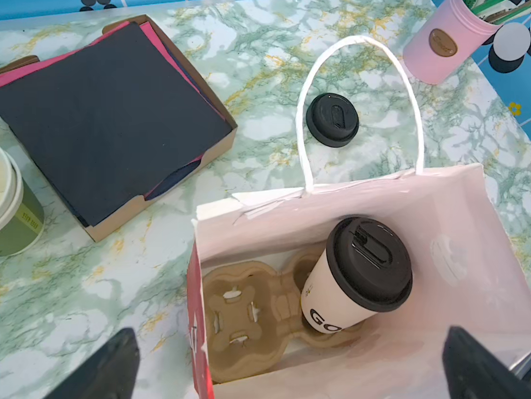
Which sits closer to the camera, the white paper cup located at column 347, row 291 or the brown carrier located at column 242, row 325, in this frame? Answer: the white paper cup
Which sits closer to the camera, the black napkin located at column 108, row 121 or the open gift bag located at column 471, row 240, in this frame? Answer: the open gift bag
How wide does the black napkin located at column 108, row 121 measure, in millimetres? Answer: 179 mm
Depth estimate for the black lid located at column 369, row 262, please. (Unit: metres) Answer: 0.265 m
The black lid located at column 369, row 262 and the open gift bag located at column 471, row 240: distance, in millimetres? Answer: 90 mm
